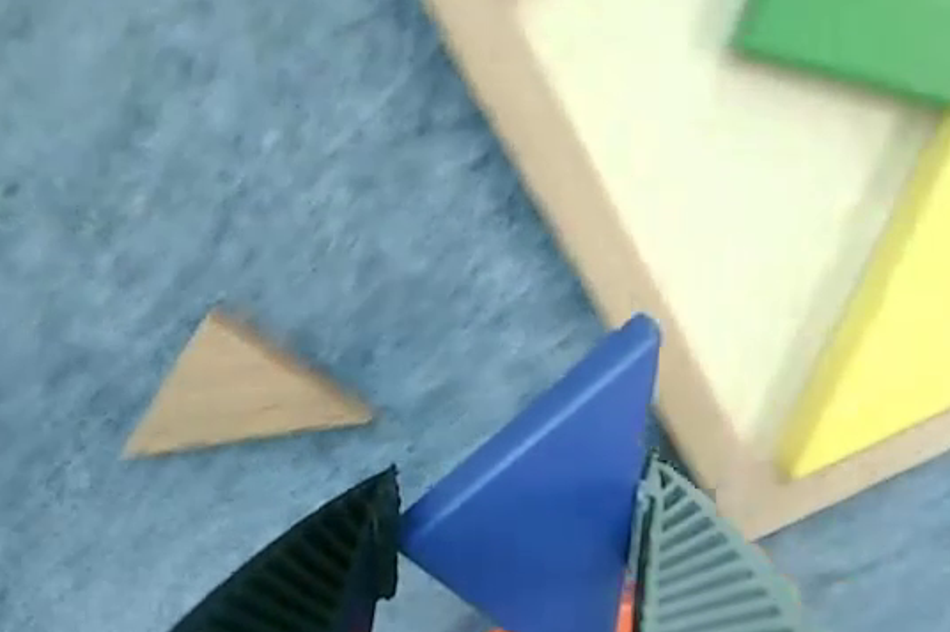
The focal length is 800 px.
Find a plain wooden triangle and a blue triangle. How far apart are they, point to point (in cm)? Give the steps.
Plain wooden triangle: pixel (234, 388), depth ≈ 14.1 cm
Blue triangle: pixel (521, 530), depth ≈ 11.5 cm
Offset in the image plane ≈ 5.3 cm
Depth offset = 14.1 − 11.5 = 2.6 cm
Total distance = √(offset in the image plane² + depth offset²) = √(5.3² + 2.6²) = 5.9 cm
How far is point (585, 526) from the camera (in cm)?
11.7
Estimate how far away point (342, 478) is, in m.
0.160
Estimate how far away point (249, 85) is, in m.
0.129
